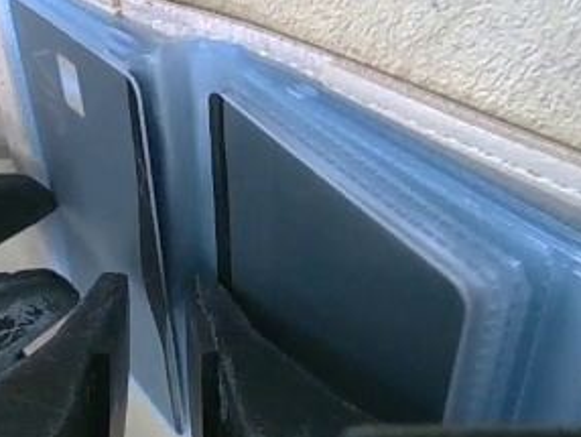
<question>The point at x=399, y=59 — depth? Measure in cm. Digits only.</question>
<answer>10.2</answer>
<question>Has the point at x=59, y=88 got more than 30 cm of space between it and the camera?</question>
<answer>No.</answer>
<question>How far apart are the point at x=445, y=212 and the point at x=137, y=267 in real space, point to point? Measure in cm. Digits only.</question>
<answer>8.1</answer>
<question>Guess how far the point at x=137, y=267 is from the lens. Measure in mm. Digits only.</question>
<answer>161</answer>
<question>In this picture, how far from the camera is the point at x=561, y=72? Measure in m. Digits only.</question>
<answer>0.088</answer>
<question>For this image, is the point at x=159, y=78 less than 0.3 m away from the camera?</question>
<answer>Yes.</answer>
